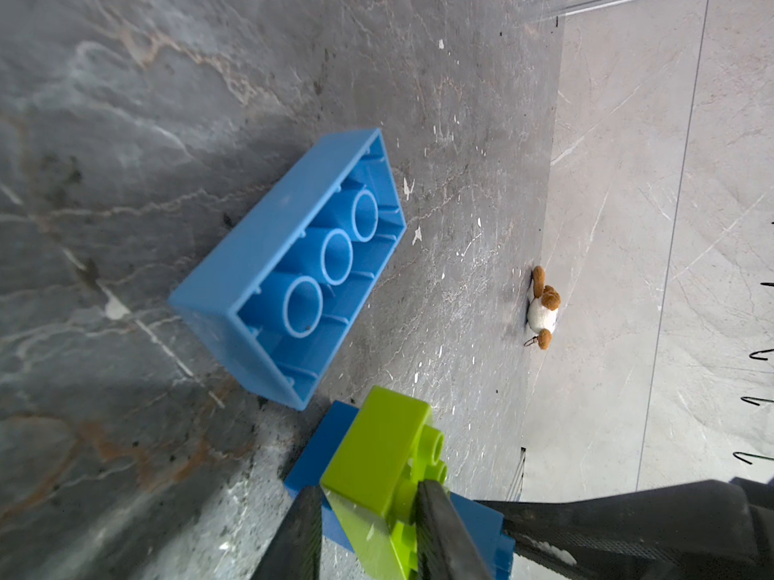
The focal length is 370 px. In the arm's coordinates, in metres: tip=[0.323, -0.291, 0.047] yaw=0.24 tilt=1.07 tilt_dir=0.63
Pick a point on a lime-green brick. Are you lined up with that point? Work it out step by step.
Lime-green brick: at (389, 449)
Spot straight below the gripper: (368, 508)
Gap right in the picture ≈ 0.004 m
Gap up in the picture ≈ 0.015 m
Picture right, in the arm's axes = (cos(yaw), sin(yaw)) = (cos(0.24), sin(0.24)) = (0.971, 0.238)
Picture up, in the arm's axes = (-sin(yaw), cos(yaw)) = (-0.238, 0.971)
Move = gap right × picture right + gap up × picture up = 0.004 × (0.971, 0.238) + 0.015 × (-0.238, 0.971) = (0.000, 0.016) m
Target = tip + move = (0.323, -0.291) + (0.000, 0.016) = (0.323, -0.275) m
Distance to move = √(0.000² + 0.016²) = 0.016 m
Lined up (within 0.02 m)? 0.016 < 0.02, so yes
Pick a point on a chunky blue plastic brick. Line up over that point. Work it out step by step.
Chunky blue plastic brick: at (271, 300)
Spot straight below the gripper: (368, 508)
Gap right in the picture ≈ -0.021 m
Gap up in the picture ≈ 0.053 m
Picture right, in the arm's axes = (cos(yaw), sin(yaw)) = (cos(0.24), sin(0.24)) = (0.971, 0.238)
Picture up, in the arm's axes = (-sin(yaw), cos(yaw)) = (-0.238, 0.971)
Move = gap right × picture right + gap up × picture up = -0.021 × (0.971, 0.238) + 0.053 × (-0.238, 0.971) = (-0.033, 0.046) m
Target = tip + move = (0.323, -0.291) + (-0.033, 0.046) = (0.290, -0.245) m
Distance to move = √((-0.033)² + 0.046²) = 0.057 m
Lined up before the move (within 0.02 m)? 0.057 ≥ 0.02, so no
